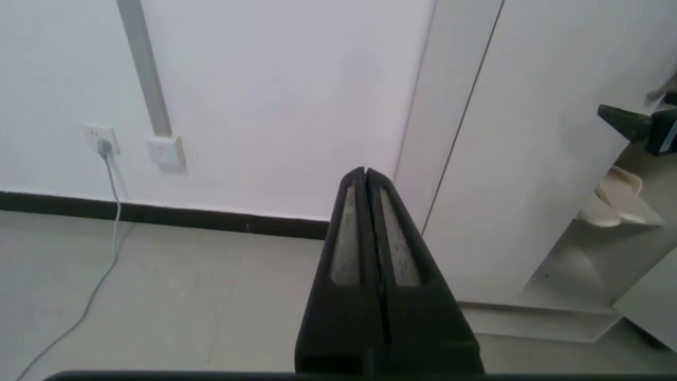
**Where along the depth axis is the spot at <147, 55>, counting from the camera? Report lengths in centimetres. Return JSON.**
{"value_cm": 60.2}

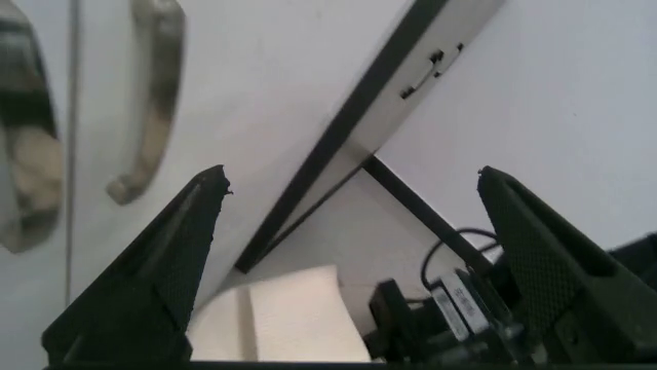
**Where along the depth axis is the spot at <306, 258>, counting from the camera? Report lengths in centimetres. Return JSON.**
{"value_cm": 97.5}

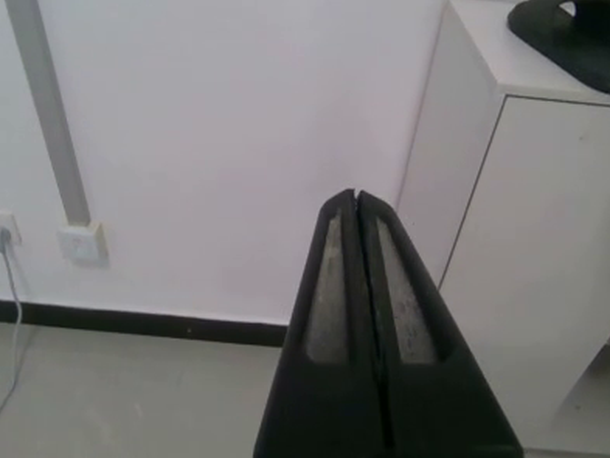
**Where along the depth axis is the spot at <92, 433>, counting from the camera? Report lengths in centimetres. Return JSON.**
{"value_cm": 82.1}

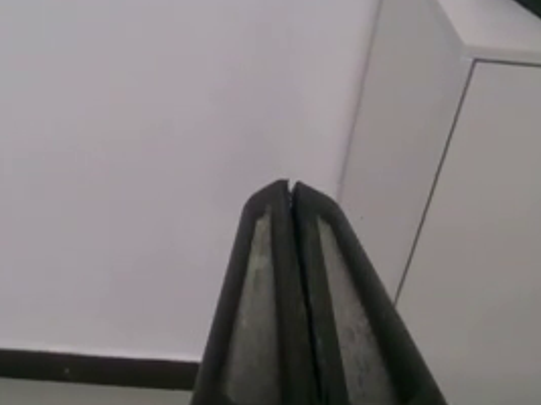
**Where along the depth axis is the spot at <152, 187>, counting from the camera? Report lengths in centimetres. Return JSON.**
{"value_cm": 74.5}

